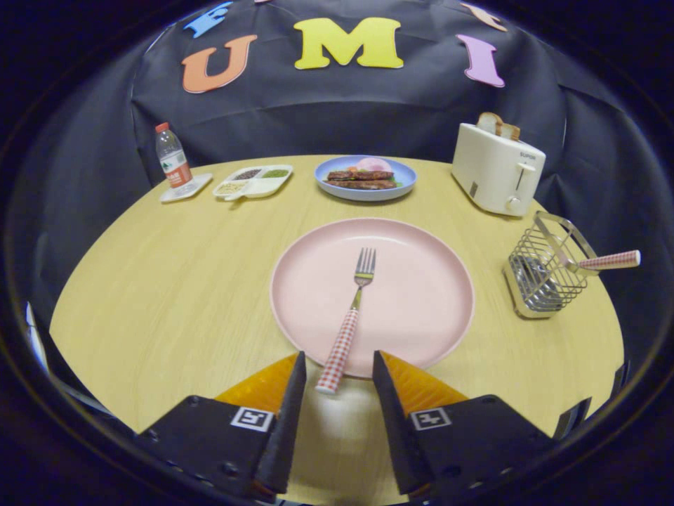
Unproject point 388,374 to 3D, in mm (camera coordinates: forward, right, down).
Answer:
(108, 28, 78)

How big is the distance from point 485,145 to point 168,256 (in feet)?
1.88

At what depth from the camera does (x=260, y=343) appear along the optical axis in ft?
0.60

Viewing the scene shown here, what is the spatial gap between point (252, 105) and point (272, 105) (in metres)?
0.07

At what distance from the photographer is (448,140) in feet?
2.03

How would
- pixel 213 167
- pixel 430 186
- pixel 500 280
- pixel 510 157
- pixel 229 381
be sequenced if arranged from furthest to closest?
pixel 213 167 > pixel 430 186 > pixel 510 157 > pixel 500 280 > pixel 229 381

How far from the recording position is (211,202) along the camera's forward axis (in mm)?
406

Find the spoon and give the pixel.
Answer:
(608, 261)

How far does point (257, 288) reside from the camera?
0.24m

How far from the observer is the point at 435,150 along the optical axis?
2.146 ft

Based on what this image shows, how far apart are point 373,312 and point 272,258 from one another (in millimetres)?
146

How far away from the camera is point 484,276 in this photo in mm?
242

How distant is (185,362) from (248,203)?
0.33 meters

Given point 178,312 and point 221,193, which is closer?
point 178,312

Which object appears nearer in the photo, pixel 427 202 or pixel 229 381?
pixel 229 381

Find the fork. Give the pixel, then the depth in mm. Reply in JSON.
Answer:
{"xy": [349, 324], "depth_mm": 172}

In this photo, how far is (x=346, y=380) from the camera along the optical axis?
15.6 cm

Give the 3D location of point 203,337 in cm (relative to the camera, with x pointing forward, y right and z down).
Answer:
(18.3, -13.5, 9.6)

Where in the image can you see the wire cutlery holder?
(540, 271)

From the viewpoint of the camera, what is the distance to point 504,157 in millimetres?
261

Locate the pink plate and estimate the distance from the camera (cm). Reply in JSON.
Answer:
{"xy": [425, 295], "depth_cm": 21.7}
